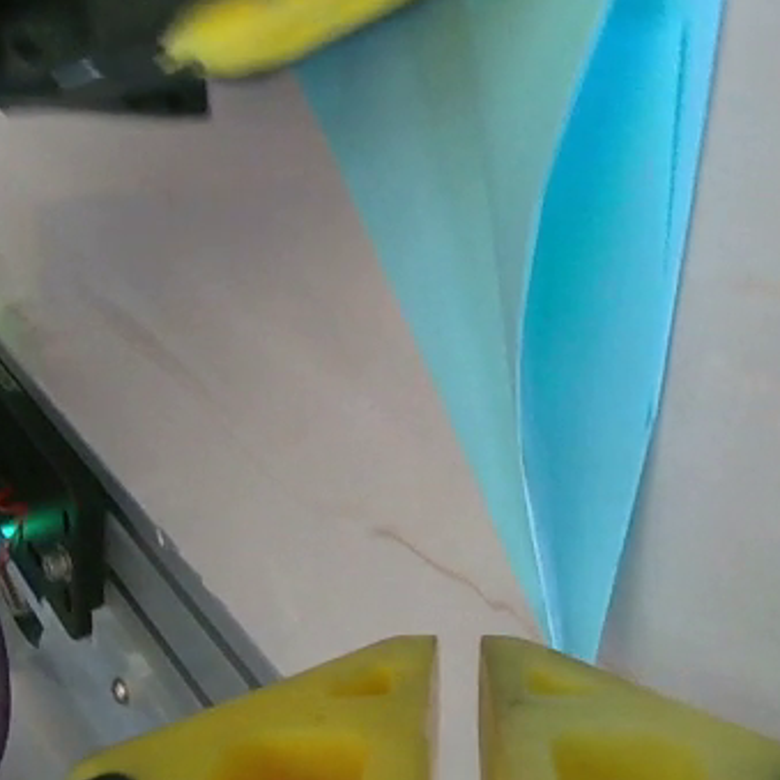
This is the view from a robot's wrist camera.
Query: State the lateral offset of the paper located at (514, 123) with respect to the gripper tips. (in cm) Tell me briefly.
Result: About 0.8 cm to the right, I think.
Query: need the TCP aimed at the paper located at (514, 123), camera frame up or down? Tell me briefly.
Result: Up, in the camera frame.
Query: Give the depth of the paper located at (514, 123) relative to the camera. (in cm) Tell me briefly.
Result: Somewhere near 14.0 cm.
